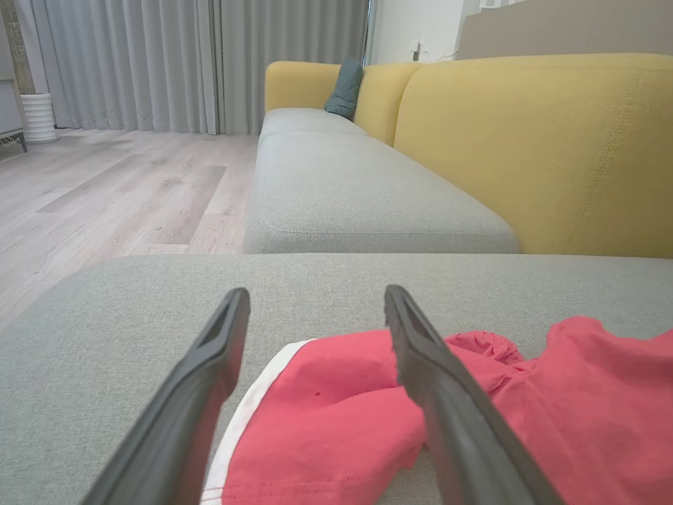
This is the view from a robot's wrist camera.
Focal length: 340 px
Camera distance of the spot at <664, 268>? approximately 53.4 cm
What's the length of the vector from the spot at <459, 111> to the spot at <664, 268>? approximately 72.7 cm
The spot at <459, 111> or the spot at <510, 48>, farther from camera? the spot at <510, 48>
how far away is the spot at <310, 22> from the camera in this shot approximately 328.2 cm
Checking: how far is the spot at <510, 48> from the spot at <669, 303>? approximately 127.9 cm
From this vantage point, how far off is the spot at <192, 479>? approximately 5.8 cm
